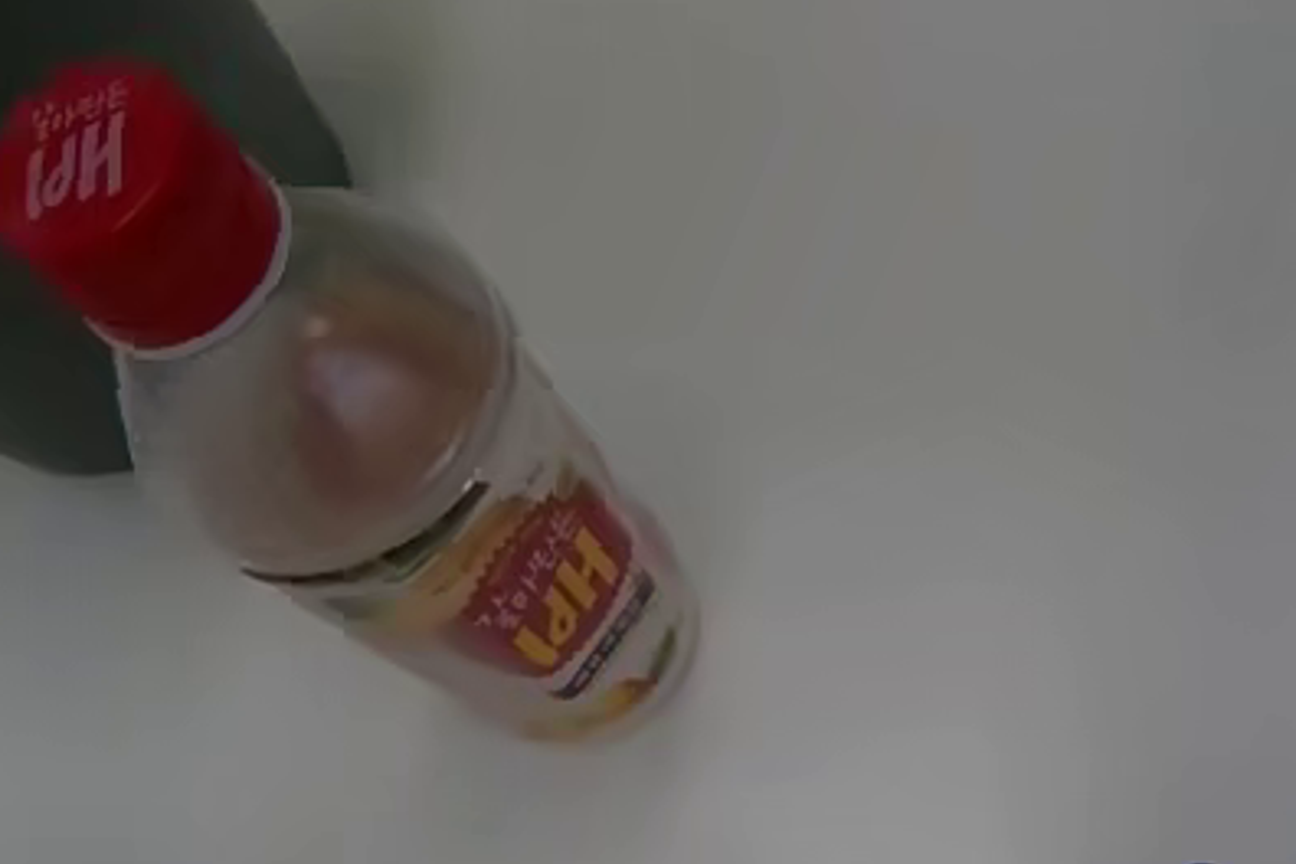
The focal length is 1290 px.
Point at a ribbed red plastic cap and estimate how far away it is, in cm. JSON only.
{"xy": [122, 194], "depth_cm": 15.7}
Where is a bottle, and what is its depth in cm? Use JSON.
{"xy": [364, 420], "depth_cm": 19.6}
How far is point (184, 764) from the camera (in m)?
0.368
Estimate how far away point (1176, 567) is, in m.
0.320
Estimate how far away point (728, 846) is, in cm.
32.5
